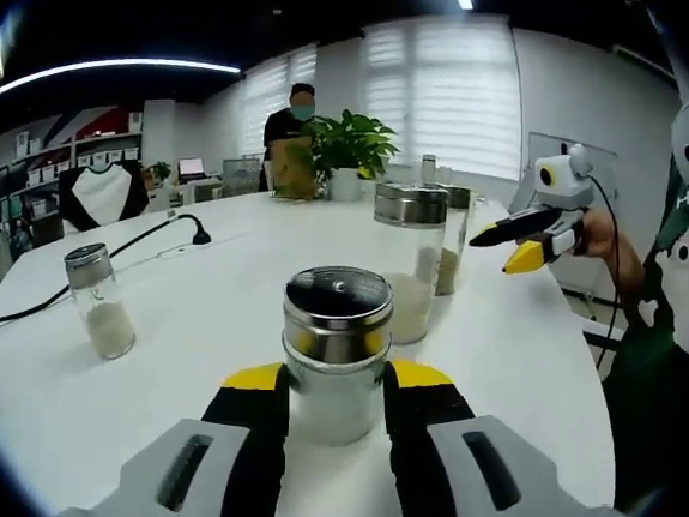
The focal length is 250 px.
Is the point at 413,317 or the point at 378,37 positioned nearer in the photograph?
the point at 413,317

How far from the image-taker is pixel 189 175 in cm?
254.9

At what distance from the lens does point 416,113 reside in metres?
2.12

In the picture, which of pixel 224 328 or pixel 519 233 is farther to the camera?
pixel 519 233

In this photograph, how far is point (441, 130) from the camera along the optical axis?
80.66 inches

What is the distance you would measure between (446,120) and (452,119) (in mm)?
61

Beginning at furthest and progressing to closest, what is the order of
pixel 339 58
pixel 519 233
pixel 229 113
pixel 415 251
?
pixel 229 113
pixel 339 58
pixel 519 233
pixel 415 251

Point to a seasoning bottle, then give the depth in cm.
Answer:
[337,352], 8.5 cm

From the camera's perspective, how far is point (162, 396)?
4.62 inches

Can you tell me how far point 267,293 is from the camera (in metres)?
0.27

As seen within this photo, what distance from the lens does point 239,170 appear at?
233.4 centimetres

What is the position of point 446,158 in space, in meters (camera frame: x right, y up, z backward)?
(0.969, 0.934, -2.126)

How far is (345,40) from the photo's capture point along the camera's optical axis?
7.020 ft

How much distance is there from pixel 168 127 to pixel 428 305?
528.5cm

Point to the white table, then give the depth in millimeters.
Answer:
(187, 328), 192 millimeters

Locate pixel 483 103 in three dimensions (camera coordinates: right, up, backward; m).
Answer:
(1.284, 1.400, -1.735)

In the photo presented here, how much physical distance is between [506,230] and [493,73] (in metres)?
2.39

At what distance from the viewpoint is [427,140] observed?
216.3 cm

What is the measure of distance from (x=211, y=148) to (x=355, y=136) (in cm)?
442.4
